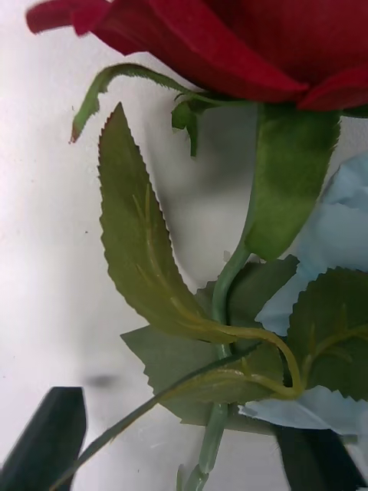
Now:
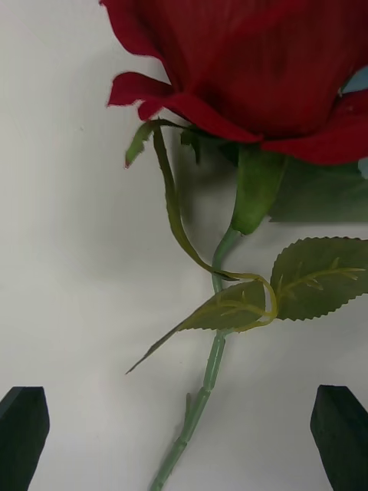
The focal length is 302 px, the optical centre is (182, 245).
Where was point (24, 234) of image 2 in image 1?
out of view
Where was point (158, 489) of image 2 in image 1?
out of view
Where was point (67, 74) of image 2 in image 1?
out of view
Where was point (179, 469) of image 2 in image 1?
out of view
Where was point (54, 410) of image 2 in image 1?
out of view
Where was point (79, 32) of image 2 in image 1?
out of view
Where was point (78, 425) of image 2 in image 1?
out of view
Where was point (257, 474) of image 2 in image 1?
out of view
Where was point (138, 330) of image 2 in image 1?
out of view
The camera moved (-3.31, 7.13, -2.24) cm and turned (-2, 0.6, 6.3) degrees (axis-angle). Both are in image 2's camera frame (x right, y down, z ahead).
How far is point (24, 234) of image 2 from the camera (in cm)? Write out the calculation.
In image 1: out of view, so can't triangulate
Estimated depth: about 14.3 cm
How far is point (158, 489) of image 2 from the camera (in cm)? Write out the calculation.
In image 1: out of view, so can't triangulate
Estimated depth: about 16.5 cm
